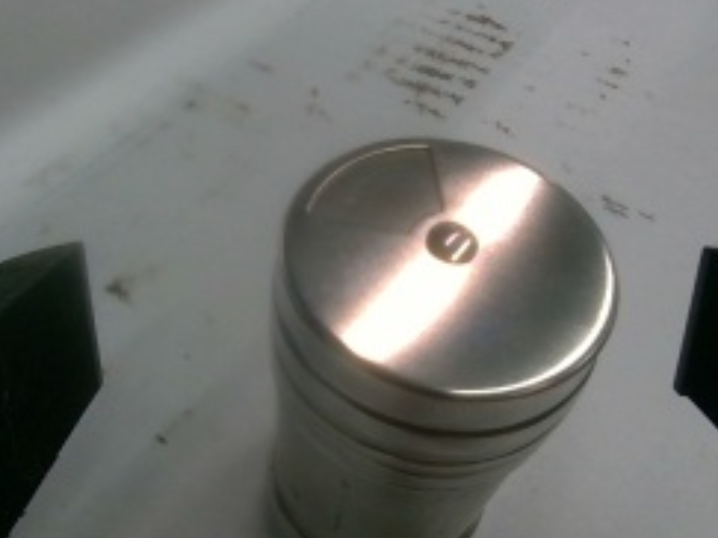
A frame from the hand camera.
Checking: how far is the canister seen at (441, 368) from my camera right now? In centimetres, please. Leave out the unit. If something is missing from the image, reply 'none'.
6.4

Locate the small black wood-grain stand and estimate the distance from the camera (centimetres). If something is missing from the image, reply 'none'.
none

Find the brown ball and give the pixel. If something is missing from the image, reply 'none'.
none

